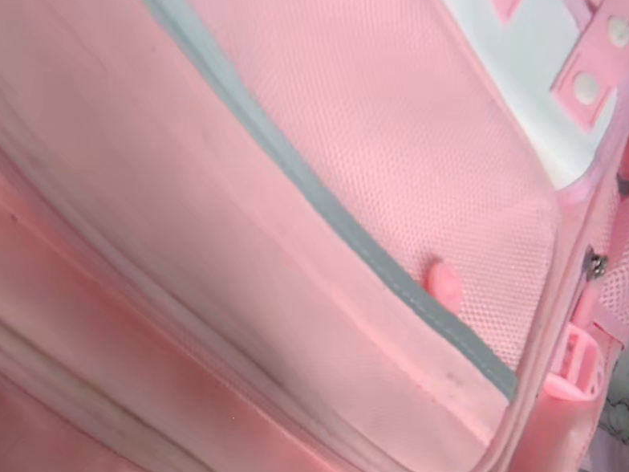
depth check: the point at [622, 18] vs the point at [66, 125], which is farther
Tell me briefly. The point at [622, 18] is further away.
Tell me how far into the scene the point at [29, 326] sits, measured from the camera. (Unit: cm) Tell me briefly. About 11.0 centimeters from the camera.
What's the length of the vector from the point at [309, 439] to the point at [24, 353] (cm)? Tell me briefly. It's about 7.8 centimeters.
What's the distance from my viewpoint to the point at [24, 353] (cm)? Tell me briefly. Depth: 10.9 centimeters.
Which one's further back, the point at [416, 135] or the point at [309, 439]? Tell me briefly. The point at [416, 135], by depth.
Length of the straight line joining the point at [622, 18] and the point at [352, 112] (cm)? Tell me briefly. I'd say 16.8 centimeters.
